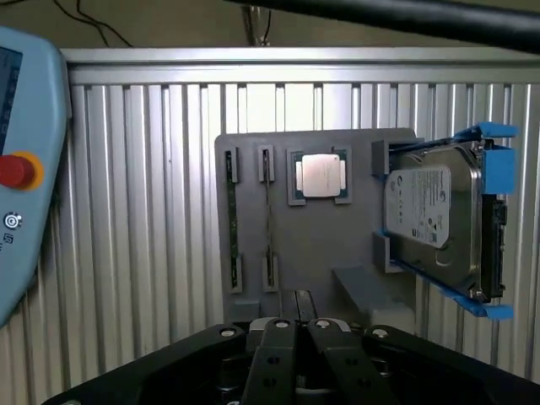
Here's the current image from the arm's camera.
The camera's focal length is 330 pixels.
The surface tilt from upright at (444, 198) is 3°.
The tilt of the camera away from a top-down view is 4°.
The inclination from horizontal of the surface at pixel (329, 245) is 0°.
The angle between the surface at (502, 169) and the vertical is 86°.
